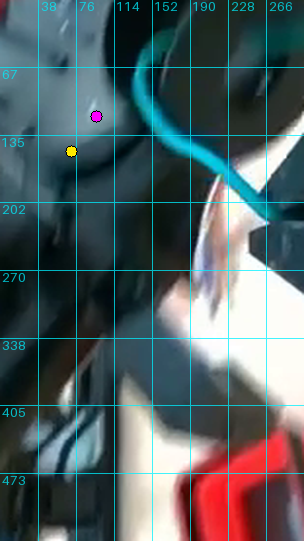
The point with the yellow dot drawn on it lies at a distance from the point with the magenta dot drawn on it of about 107in.
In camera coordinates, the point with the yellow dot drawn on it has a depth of 9in.
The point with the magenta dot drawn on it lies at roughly 113in from the camera.
